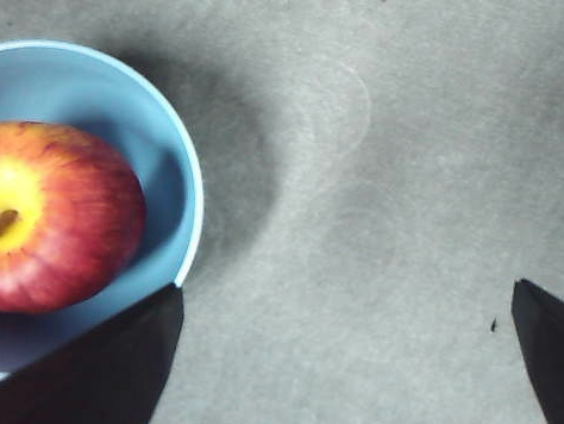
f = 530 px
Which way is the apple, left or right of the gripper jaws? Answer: left
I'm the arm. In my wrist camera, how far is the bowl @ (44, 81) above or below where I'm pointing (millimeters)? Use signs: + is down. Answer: -27
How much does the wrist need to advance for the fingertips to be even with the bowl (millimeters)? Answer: 111
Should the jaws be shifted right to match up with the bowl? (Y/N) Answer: N
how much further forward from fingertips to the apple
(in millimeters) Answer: 58
